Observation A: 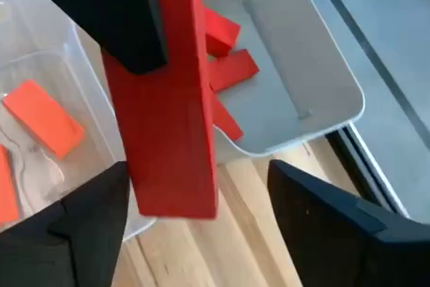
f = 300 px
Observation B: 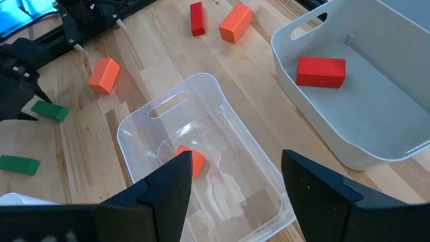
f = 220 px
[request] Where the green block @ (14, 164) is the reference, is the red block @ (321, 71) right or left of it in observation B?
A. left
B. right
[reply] B.
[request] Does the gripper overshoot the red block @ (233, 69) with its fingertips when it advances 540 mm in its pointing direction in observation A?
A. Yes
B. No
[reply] A.
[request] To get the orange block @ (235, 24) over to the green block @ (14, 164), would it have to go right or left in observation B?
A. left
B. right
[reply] A.
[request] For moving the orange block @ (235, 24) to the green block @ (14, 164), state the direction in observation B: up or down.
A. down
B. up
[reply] A.
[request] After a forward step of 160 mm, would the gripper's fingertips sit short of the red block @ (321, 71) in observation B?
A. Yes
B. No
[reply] A.
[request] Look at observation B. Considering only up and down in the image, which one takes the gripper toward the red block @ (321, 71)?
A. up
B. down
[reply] A.
